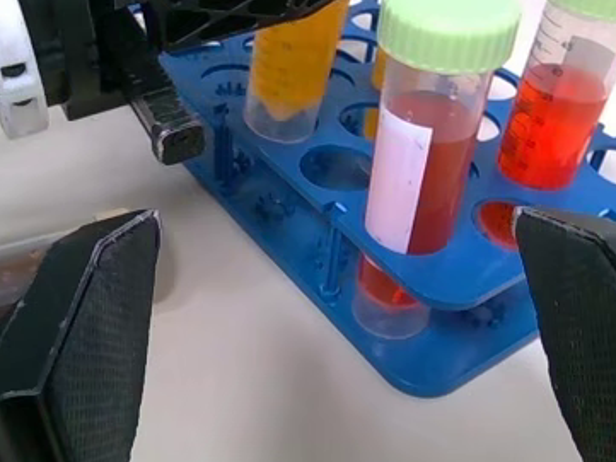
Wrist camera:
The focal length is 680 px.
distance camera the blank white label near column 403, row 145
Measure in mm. I'd say 172 mm.
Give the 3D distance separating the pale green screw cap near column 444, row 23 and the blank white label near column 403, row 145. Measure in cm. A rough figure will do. That's roughly 3 cm.
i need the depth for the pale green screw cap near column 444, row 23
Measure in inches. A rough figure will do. Estimated at 6 in.
